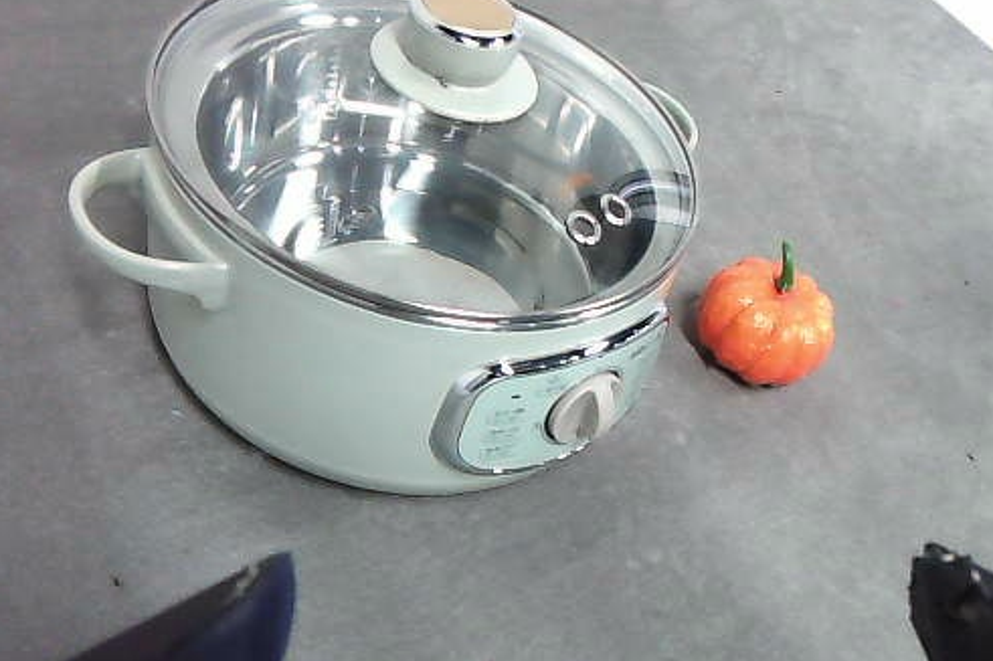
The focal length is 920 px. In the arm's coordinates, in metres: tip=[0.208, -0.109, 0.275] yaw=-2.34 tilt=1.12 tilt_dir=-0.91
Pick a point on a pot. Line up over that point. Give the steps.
Pot: pixel (332, 362)
Spot straight below the gripper: below the picture
Offset right in the picture ~ -0.064 m
Offset up in the picture ~ 0.181 m
Picture right, in the arm's axes = (cos(yaw), sin(yaw)) = (cos(-2.34), sin(-2.34)) = (-0.696, -0.718)
Picture up, in the arm's axes = (-sin(yaw), cos(yaw)) = (0.718, -0.696)
Move = offset right * picture right + offset up * picture up = -0.064 * (-0.696, -0.718) + 0.181 * (0.718, -0.696) = (0.175, -0.080) m
New position = tip + move = (0.208, -0.109) + (0.175, -0.080) = (0.383, -0.189) m
Distance to move = sqrt(0.175**2 + (-0.080)**2) = 0.192 m
Lined up to begin with (within 0.02 m)? 0.192 >= 0.02, so no
